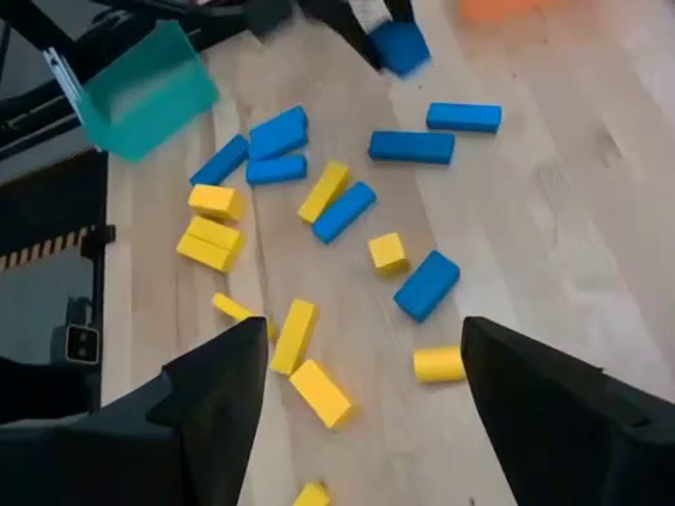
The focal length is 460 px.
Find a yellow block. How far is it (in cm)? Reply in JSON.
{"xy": [329, 187], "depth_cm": 50.7}
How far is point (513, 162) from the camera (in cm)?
46.0
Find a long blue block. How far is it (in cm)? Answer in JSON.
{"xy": [398, 146], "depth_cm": 49.8}
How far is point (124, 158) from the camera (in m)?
0.65
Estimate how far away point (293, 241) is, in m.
0.52
